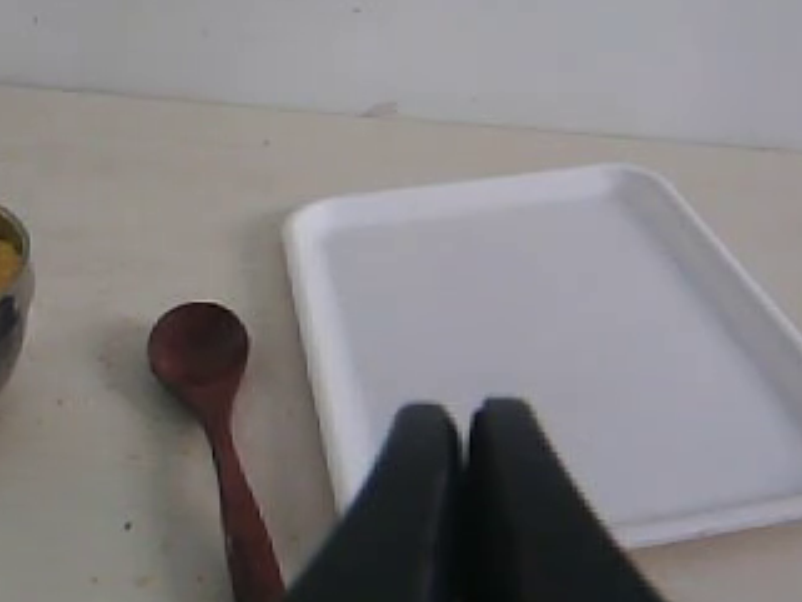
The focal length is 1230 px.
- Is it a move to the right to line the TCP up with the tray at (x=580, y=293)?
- Yes.
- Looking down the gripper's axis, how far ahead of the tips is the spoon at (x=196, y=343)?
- 34.6 cm.
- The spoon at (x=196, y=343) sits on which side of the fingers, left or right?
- Left.
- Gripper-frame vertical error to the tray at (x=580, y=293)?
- 18.0 cm down.
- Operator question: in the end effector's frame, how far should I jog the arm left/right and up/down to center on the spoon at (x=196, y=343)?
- 10.8 cm left, then 17.4 cm down.
